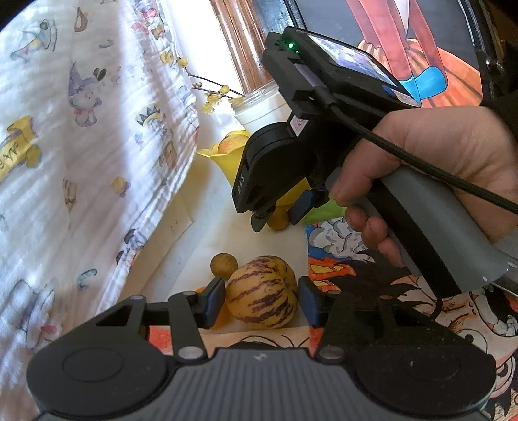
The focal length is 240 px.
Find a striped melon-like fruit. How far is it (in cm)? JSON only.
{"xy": [261, 290], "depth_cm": 14.4}
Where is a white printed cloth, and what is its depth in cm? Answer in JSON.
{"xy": [99, 117], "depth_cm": 15.8}
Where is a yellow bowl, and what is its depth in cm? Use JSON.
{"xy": [229, 161], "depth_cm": 27.2}
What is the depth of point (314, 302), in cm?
10.3
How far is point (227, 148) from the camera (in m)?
0.298
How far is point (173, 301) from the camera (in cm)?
9.3
